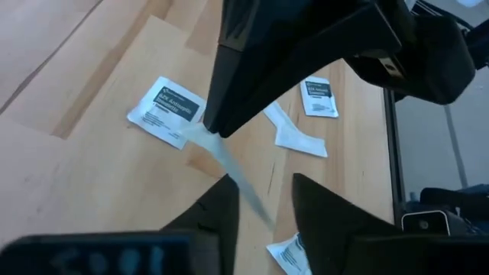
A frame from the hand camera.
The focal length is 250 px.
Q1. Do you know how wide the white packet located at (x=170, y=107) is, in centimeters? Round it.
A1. 5 centimeters

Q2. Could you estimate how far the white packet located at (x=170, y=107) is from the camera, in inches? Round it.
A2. 9 inches

